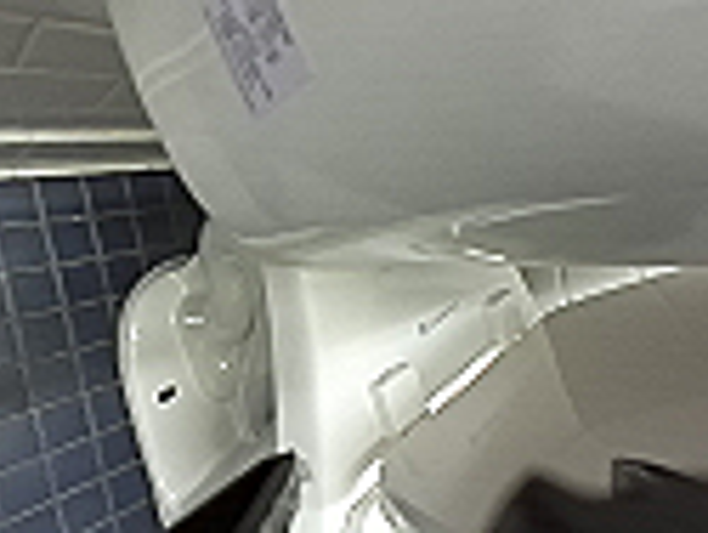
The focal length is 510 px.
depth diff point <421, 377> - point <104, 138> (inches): -11.5
